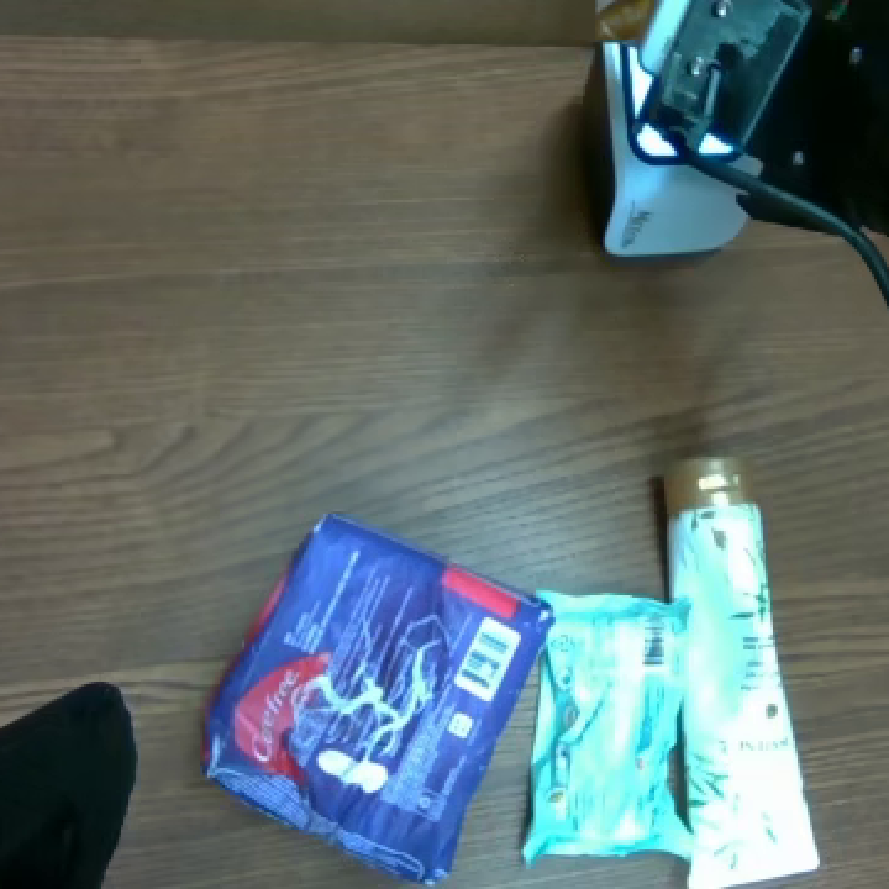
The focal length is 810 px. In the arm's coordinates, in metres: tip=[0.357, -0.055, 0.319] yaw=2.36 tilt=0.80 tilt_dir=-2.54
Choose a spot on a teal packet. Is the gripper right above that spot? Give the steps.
Teal packet: at (603, 813)
Where the gripper would land: (416, 722)
Error right in the image ≈ 0.091 m
Error up in the image ≈ -0.041 m
Image right, in the arm's axes = (cos(yaw), sin(yaw)) = (cos(2.36), sin(2.36)) = (-0.710, 0.704)
Image up, in the arm's axes = (-sin(yaw), cos(yaw)) = (-0.704, -0.710)
Move = error right · image right + error up · image up = 0.091 · (-0.710, 0.704) + (-0.041) · (-0.704, -0.710) = (-0.036, 0.093) m
Goal = tip + move = (0.357, -0.055) + (-0.036, 0.093) = (0.321, 0.038) m
Length of the move = √((-0.036)² + 0.093²) = 0.100 m
Lined up (within 0.02 m)? 0.100 ≥ 0.02, so no
